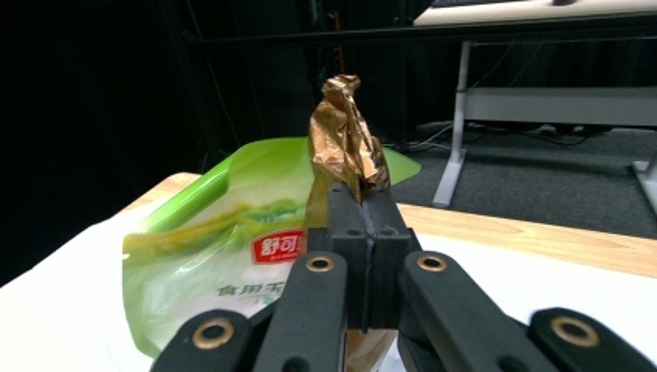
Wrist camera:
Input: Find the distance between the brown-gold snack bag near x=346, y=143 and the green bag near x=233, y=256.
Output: 0.3 feet.
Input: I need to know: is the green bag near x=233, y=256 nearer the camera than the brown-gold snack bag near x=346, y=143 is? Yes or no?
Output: No.
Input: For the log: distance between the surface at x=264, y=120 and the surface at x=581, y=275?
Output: 4.6 feet.
